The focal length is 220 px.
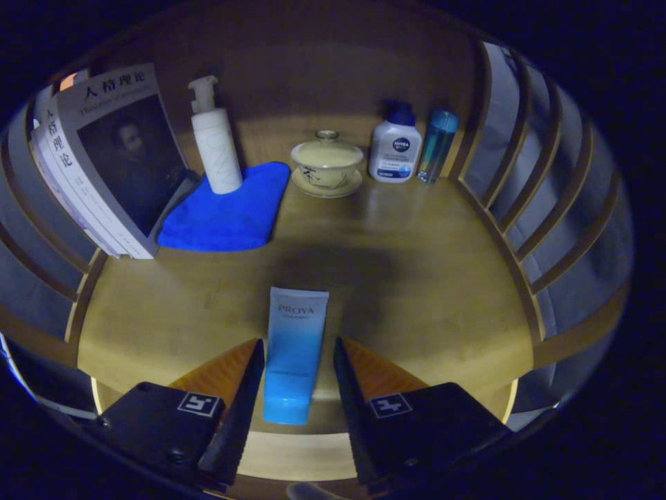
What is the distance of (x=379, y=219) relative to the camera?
0.235m

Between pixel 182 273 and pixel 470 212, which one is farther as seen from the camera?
pixel 470 212

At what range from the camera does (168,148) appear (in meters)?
0.198

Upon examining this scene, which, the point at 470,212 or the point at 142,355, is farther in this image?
the point at 470,212

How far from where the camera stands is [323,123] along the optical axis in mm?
227

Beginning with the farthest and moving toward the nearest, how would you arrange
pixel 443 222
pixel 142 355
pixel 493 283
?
1. pixel 443 222
2. pixel 493 283
3. pixel 142 355

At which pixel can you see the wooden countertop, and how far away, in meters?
[424,278], 0.189 meters

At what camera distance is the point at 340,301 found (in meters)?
0.175

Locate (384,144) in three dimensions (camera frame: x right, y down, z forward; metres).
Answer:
(0.064, -0.140, 0.228)

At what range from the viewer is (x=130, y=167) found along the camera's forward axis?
0.454 feet

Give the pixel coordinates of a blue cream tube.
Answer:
(293, 361)

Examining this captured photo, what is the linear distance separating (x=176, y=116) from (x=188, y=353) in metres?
0.301

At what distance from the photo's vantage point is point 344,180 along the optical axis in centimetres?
24.0

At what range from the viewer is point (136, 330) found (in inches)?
5.15

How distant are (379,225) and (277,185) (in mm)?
131

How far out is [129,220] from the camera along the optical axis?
15.3 cm

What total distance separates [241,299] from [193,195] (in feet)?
0.589

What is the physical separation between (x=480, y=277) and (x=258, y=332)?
0.710 feet

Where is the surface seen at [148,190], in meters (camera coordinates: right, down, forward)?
(-0.205, -0.080, 0.179)
